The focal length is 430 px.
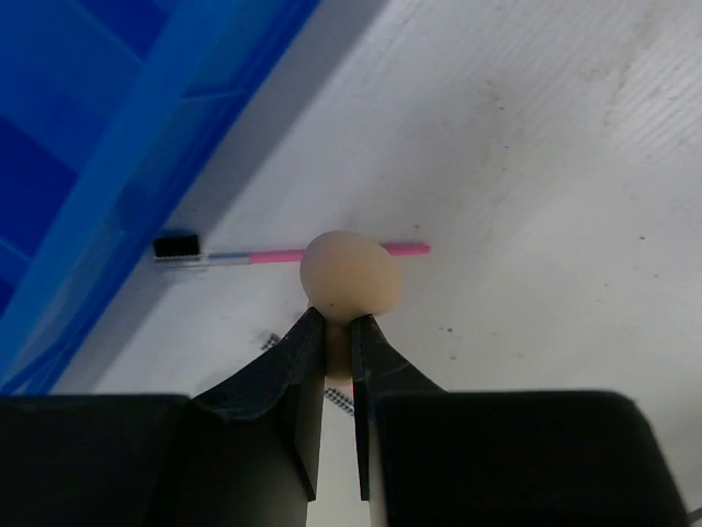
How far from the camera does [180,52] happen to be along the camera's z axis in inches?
3.70

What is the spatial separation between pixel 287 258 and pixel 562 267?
12.6 centimetres

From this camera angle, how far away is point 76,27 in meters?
0.167

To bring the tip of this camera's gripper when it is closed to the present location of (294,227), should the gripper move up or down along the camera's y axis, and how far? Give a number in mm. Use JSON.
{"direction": "up", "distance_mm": 35}

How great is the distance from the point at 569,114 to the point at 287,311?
0.153 meters

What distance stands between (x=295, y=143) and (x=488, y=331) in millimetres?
127

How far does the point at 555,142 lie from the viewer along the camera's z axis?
0.561 ft

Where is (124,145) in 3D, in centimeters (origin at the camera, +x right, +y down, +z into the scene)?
(-5.6, -3.0, 10.4)

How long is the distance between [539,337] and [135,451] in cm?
20.9

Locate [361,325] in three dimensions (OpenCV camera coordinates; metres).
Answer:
(0.002, 0.016, 0.122)

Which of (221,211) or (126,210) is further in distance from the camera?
(221,211)

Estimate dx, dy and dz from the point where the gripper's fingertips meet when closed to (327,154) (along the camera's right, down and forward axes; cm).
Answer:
(-0.5, -6.5, 3.3)

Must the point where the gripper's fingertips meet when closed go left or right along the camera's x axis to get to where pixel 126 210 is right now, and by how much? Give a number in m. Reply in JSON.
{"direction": "left", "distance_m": 0.075}

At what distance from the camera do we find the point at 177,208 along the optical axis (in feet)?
0.658

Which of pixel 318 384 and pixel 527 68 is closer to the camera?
pixel 318 384

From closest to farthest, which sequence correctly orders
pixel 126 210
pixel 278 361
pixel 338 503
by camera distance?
pixel 278 361 → pixel 126 210 → pixel 338 503

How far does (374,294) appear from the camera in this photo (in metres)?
0.136

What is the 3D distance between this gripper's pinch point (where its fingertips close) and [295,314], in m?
0.074

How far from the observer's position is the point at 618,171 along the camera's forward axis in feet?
0.568

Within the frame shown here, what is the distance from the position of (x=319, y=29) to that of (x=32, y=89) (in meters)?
0.124

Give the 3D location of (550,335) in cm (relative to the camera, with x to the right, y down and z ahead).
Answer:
(9.6, 3.2, 20.9)

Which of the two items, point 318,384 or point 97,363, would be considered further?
point 97,363

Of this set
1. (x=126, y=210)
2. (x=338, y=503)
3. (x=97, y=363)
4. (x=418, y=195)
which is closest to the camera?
(x=126, y=210)

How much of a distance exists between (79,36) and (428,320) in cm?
19.2

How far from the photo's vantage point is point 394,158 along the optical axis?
18.0cm

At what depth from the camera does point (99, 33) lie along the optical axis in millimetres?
167

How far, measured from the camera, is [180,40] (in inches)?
3.65
